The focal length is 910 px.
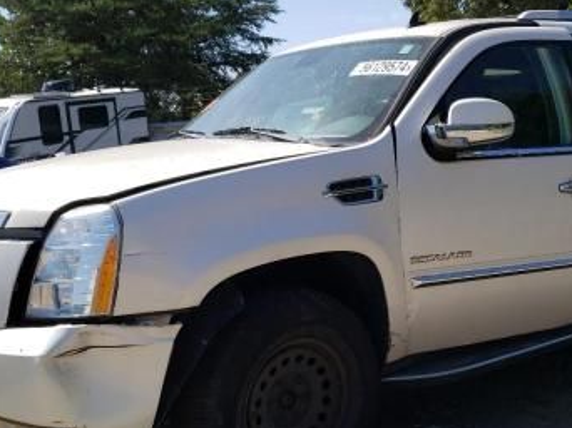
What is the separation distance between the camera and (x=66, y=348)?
9.75 ft

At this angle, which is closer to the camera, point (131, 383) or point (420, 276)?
point (131, 383)

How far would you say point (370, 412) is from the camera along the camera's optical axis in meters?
3.65

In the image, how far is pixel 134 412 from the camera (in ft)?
10.1

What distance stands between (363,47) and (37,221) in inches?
77.4

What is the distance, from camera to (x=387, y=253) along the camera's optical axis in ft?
12.0

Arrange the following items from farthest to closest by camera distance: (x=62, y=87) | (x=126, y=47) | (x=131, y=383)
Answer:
(x=126, y=47), (x=62, y=87), (x=131, y=383)

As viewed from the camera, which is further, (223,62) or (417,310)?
(223,62)

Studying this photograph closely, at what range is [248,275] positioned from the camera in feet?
11.4

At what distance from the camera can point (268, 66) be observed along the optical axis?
5091 mm

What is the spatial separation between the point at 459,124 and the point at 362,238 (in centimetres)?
63

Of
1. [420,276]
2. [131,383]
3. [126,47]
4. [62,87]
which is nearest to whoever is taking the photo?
[131,383]

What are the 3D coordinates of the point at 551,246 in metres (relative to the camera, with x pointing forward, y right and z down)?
(4.18, 1.23, 0.15)

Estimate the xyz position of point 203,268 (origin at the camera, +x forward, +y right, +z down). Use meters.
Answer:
(3.18, -0.29, 0.19)

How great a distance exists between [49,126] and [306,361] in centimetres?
1588

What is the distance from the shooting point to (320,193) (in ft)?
11.5

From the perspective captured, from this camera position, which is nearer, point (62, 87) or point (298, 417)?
point (298, 417)

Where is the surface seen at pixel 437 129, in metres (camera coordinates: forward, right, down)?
(3.79, 0.63, -0.35)

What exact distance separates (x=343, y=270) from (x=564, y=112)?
1.55 metres

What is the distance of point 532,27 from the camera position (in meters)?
4.51

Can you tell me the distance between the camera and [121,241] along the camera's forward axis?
3.06 meters

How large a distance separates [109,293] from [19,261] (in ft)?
1.17

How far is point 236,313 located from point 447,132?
1.18 meters
